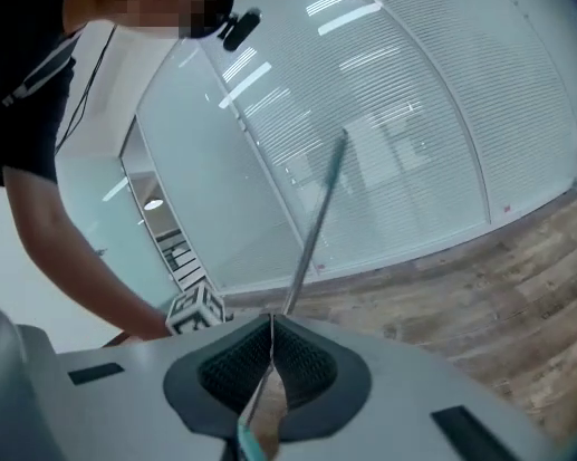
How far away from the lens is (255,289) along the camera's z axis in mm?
1170

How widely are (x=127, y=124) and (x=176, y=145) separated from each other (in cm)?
126.7

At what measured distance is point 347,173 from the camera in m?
0.775

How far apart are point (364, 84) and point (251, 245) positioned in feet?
3.608

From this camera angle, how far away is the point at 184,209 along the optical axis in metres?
1.262

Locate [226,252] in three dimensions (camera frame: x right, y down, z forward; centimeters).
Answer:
(-46.9, 17.0, 120.7)

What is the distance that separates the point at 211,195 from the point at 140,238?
4.386 ft

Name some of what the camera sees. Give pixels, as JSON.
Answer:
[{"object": "pole", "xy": [317, 224]}]

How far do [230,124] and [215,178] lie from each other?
366 millimetres

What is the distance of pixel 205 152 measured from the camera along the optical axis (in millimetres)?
1028

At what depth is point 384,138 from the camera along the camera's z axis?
66.7cm

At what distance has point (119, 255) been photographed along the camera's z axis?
1346 millimetres

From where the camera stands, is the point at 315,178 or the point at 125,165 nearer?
the point at 315,178

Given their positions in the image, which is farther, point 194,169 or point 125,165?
point 125,165

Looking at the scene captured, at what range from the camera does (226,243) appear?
1.182 m

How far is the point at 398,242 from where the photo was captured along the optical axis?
0.767m

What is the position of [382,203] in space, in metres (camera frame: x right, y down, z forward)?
(0.446, -0.125, 0.754)

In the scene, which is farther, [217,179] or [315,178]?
[217,179]
